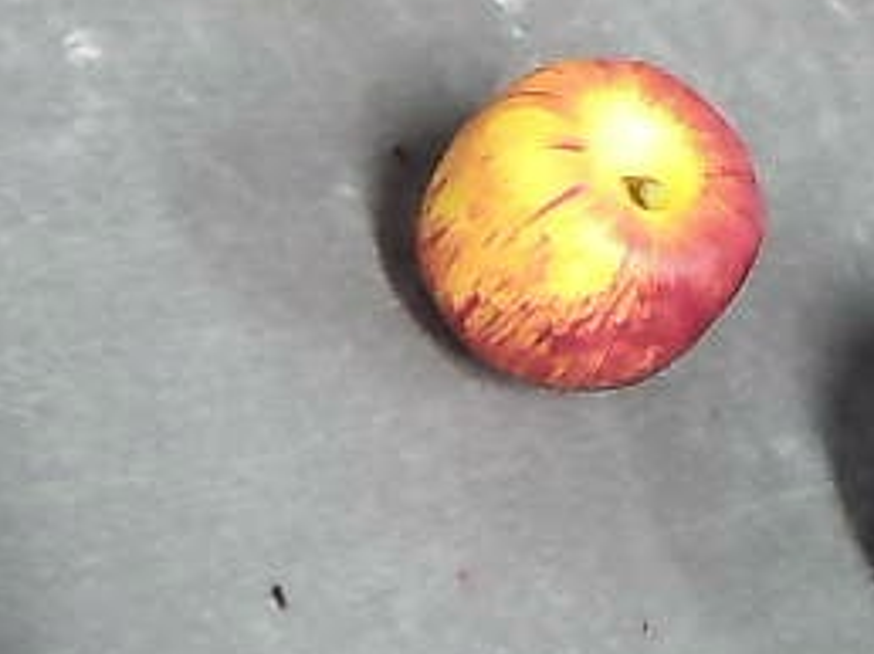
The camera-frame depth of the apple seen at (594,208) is 12.8 in.
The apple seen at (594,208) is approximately 3.0 in in width.
